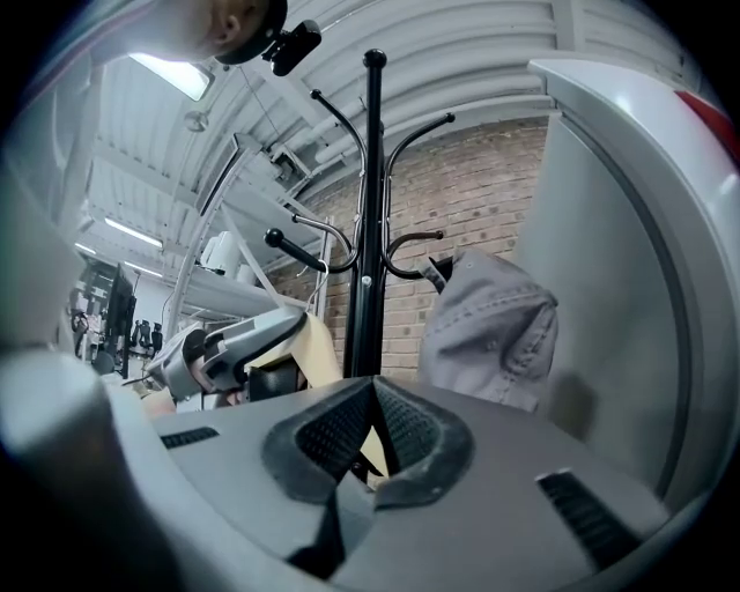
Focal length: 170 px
(1) Give me the depth of pixel (x=443, y=398). No need to be exact. Spell it out.
Solution: Eight centimetres
(2) Find the distance between the rack at (x=368, y=230) and the camera. No need to be exact. Spell it out.
Solution: Twenty-two centimetres
(3) Give the 3D distance separating pixel (x=286, y=224) and pixel (x=348, y=201). No need to be exact. Spell it out.
Solution: Forty-eight centimetres
(4) Is pixel (x=308, y=333) less than 7 centimetres out from the lens?
Solution: No
(5) What depth does the camera see pixel (x=286, y=224) at? No need to be exact. Spell it out.
Solution: Eighty-eight centimetres
